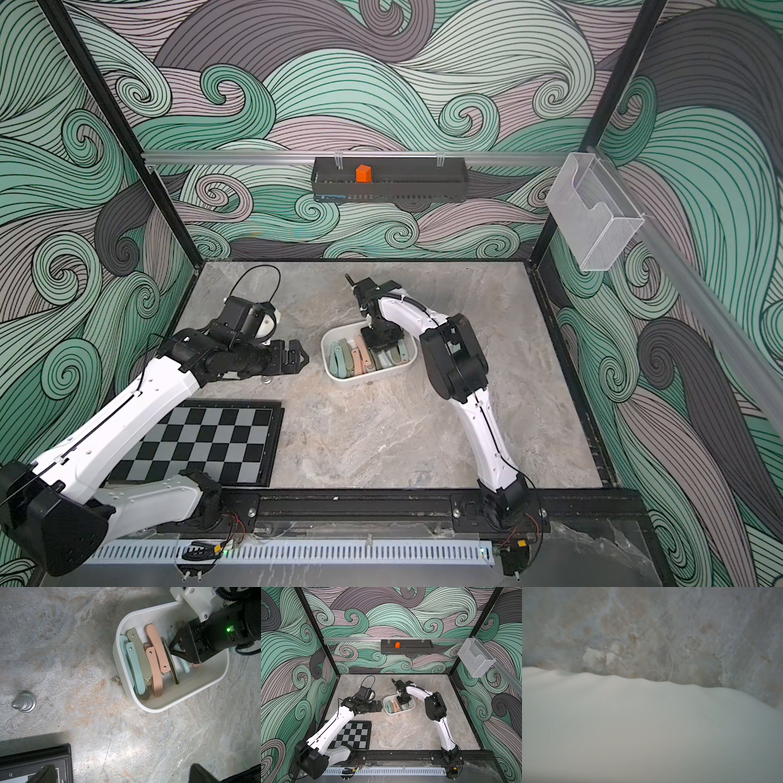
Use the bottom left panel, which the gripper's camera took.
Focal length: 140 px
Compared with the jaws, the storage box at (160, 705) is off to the right.
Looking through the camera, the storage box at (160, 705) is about twenty-five centimetres away.
